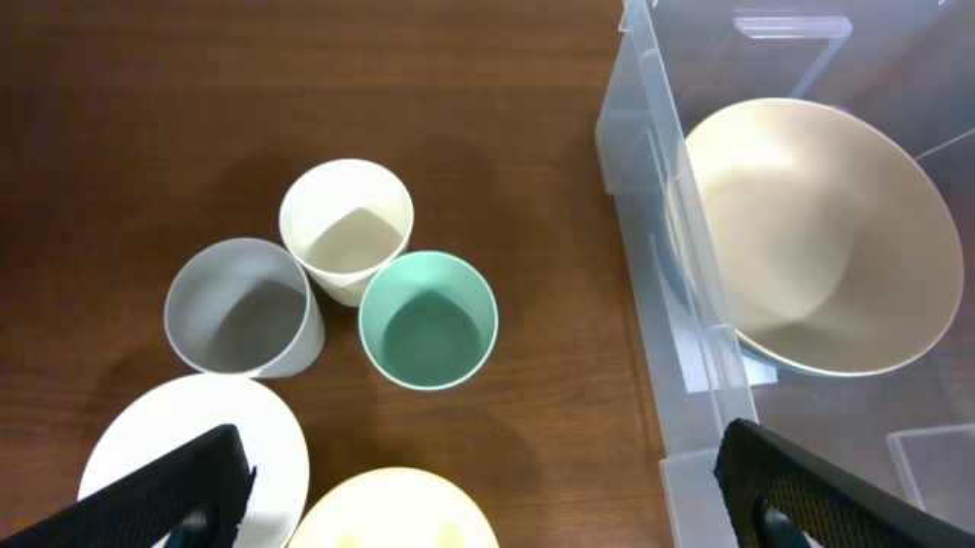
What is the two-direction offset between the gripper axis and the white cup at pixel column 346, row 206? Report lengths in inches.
3.7in to the left; 1.3in down
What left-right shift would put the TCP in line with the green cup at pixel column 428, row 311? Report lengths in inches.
1.6in to the left
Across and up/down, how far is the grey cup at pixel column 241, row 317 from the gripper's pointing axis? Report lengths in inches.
6.4in to the left; 3.8in down
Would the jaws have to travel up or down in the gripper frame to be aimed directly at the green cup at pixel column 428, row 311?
down
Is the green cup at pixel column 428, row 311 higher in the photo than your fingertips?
yes
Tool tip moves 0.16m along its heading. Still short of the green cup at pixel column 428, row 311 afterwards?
yes
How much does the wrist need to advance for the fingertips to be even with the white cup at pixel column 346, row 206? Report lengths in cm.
24.8cm
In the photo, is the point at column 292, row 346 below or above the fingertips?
above
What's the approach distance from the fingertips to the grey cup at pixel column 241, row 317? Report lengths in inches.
8.3in
